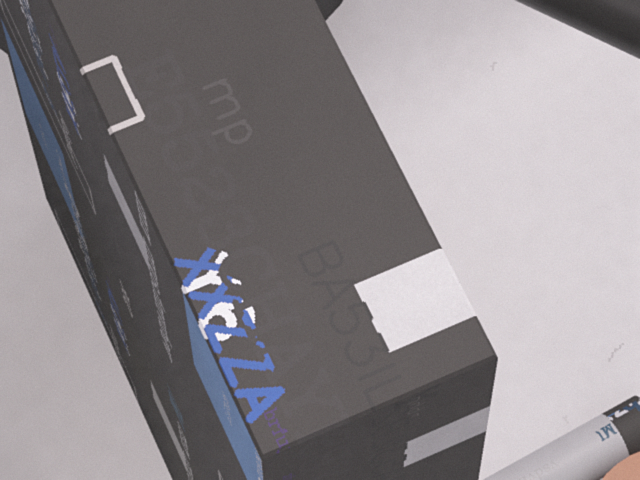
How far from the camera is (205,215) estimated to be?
1.801 ft

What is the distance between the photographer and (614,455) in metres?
0.802

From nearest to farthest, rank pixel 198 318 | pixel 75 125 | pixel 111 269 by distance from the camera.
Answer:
pixel 198 318 → pixel 75 125 → pixel 111 269

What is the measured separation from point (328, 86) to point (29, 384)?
0.298 m

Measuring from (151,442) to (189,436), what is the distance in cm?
14.3

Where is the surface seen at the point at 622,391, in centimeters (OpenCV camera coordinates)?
(10.0, 5.0, 82.7)

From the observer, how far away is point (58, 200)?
2.628 ft

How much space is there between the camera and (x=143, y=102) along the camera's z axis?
560mm

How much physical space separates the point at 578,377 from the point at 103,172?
0.267m

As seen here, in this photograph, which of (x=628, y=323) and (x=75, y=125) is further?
(x=628, y=323)

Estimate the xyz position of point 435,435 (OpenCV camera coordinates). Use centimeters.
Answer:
(2.6, 4.4, 56.6)

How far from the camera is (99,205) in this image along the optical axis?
25.96 inches

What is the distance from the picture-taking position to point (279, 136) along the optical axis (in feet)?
1.825

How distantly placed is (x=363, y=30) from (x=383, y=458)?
34.0cm

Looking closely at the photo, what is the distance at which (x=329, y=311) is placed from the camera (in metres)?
0.540

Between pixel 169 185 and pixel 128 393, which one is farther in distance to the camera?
pixel 128 393

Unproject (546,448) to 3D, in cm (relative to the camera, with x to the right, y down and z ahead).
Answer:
(7.3, 6.7, 80.3)

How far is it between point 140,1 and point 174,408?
15.7cm

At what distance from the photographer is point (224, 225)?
1.797 feet

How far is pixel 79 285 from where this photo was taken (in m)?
0.844

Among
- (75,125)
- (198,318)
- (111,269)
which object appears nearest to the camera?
(198,318)

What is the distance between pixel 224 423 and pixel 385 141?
75 millimetres
